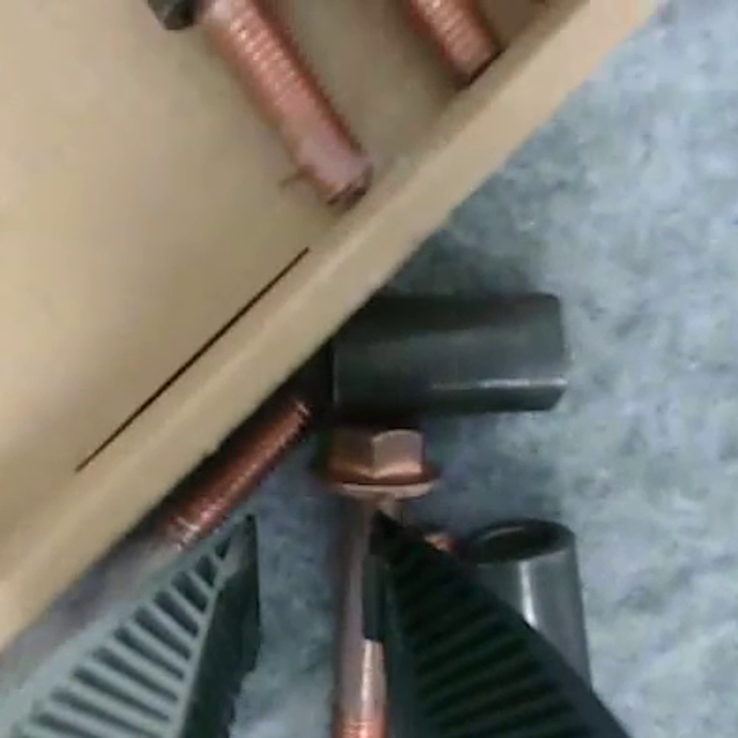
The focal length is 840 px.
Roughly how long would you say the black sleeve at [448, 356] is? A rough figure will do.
36 mm
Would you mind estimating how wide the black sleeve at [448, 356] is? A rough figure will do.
18 mm
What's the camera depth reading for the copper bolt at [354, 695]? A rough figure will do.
140 mm
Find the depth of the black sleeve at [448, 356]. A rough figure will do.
123 mm
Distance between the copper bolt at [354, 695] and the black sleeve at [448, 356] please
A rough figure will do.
58 mm
